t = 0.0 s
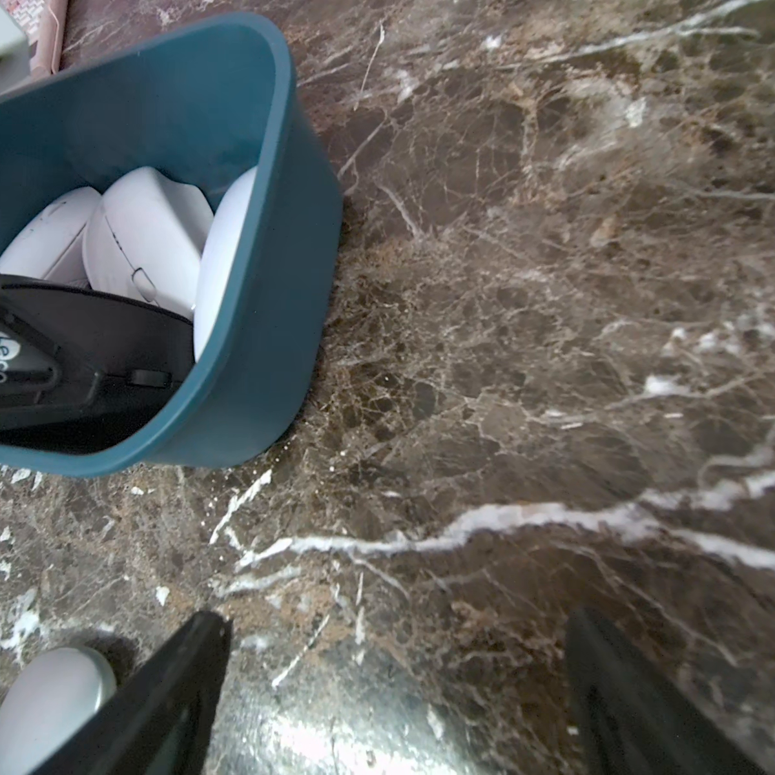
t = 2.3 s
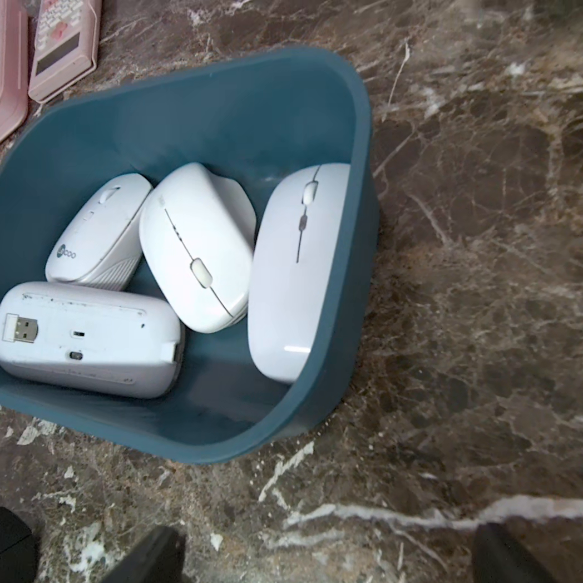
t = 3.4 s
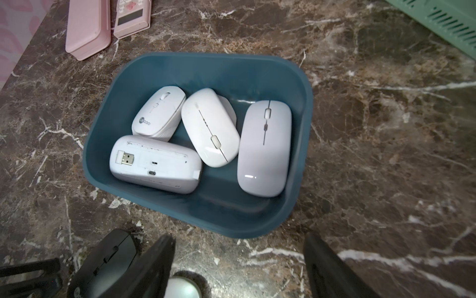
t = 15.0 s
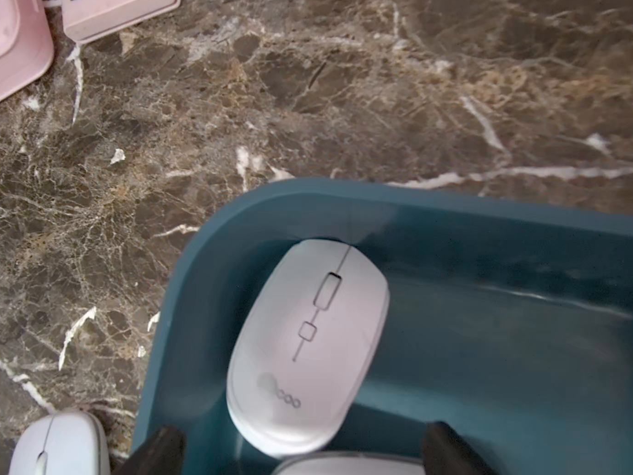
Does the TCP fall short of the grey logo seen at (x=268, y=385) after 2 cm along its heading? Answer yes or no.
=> yes
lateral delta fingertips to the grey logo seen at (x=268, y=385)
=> left 1.4 cm
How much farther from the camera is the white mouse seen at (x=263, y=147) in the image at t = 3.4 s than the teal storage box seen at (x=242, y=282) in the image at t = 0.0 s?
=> 6.3 cm
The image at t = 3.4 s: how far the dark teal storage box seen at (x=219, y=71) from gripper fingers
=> 18.0 cm
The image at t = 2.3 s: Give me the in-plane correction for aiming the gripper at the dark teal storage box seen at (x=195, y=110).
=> left 7.0 cm; up 9.9 cm
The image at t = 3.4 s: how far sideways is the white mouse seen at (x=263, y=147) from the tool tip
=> right 2.9 cm
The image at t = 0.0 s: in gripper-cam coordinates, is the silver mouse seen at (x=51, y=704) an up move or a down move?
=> down
